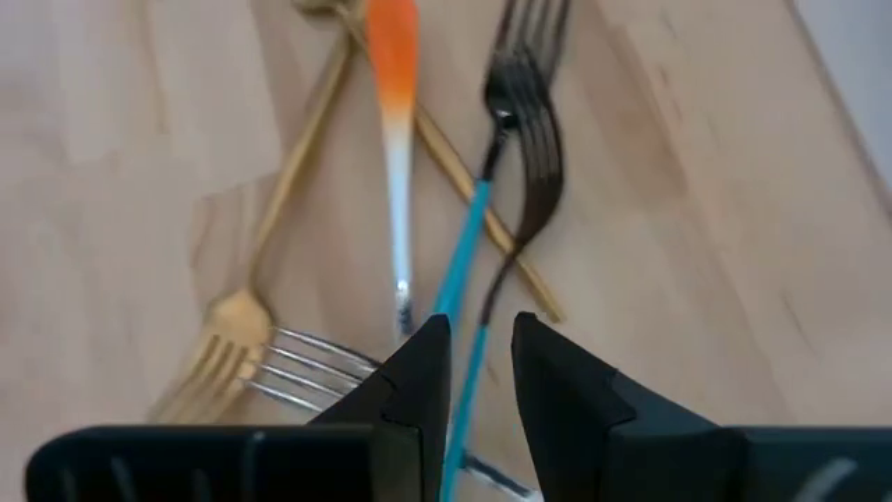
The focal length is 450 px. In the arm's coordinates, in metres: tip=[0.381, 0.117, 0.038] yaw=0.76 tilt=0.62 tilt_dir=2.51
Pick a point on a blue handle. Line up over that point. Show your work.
Blue handle: pixel (471, 377)
Going straight down, the gripper lands at: (490, 340)
Gap right in the image ≈ -0.006 m
Gap up in the image ≈ -0.012 m
Image right, in the arm's axes = (cos(yaw), sin(yaw)) = (cos(0.76), sin(0.76)) = (0.725, 0.689)
Image up, in the arm's axes = (-sin(yaw), cos(yaw)) = (-0.689, 0.725)
Move = gap right × image right + gap up × image up = -0.006 × (0.725, 0.689) + (-0.012) × (-0.689, 0.725) = (0.004, -0.013) m
New position = tip + move = (0.381, 0.117) + (0.004, -0.013) = (0.385, 0.104) m
Distance to move = √(0.004² + (-0.013)²) = 0.014 m
Lined up before the move (within 0.02 m)? 0.014 < 0.02, so yes
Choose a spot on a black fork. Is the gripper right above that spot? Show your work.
Black fork: pixel (521, 77)
Going straight down, the gripper lands at: (490, 340)
Gap right in the image ≈ 0.015 m
Gap up in the image ≈ 0.100 m
Image right, in the arm's axes = (cos(yaw), sin(yaw)) = (cos(0.76), sin(0.76)) = (0.725, 0.689)
Image up, in the arm's axes = (-sin(yaw), cos(yaw)) = (-0.689, 0.725)
Move = gap right × image right + gap up × image up = 0.015 × (0.725, 0.689) + 0.100 × (-0.689, 0.725) = (-0.058, 0.083) m
New position = tip + move = (0.381, 0.117) + (-0.058, 0.083) = (0.323, 0.200) m
Distance to move = √((-0.058)² + 0.083²) = 0.101 m
Lined up (within 0.02 m)? 0.101 ≥ 0.02, so no
